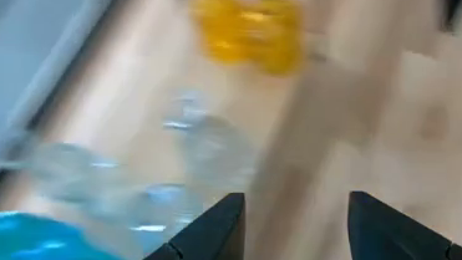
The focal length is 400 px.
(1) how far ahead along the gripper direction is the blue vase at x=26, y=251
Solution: Close to 17.1 cm.
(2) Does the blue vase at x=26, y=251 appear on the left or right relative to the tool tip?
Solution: Left, judging by the image.
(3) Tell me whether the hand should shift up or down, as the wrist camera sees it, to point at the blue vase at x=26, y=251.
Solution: Down, in the image.
